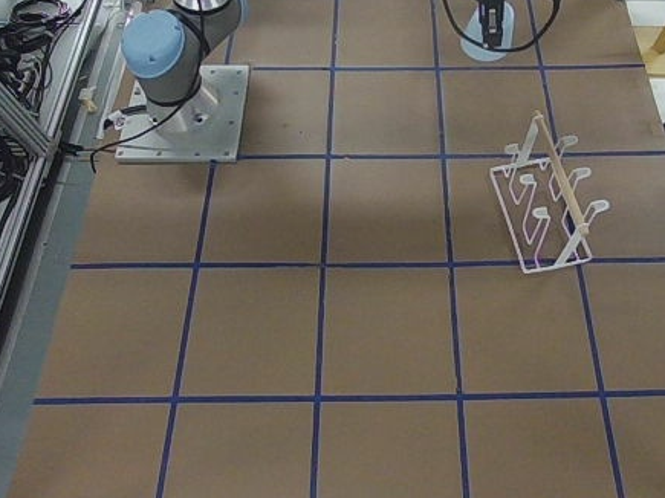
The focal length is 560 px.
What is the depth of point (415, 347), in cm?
98.7
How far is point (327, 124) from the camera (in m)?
1.220
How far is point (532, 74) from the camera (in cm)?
128.8
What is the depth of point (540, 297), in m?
1.029
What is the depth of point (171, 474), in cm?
89.0
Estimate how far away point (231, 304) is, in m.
1.028
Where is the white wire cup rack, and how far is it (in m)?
(537, 191), 1.139 m
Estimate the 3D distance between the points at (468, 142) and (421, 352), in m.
0.450
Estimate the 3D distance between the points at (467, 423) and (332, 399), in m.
0.226
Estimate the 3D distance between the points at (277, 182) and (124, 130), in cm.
35.8
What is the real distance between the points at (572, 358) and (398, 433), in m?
0.325
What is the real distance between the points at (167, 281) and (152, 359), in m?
0.142
